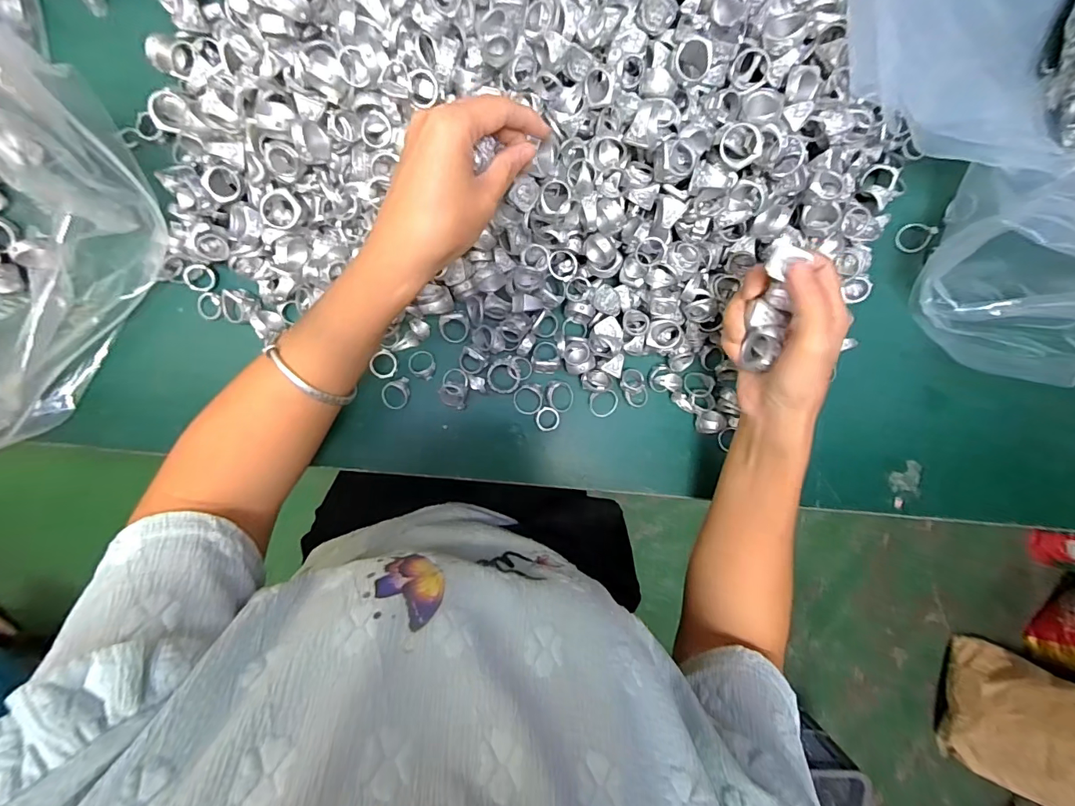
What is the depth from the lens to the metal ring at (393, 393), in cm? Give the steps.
Opposite edges: (396, 379), (396, 410)
Real span across the view ~ 2.6 cm
Span in the image = 410 - 379 = 31 px
Focal length ~ 460 px
Depth = focal length * real span / span in the image = 460 * 2.6 / 31 = 38.6 cm
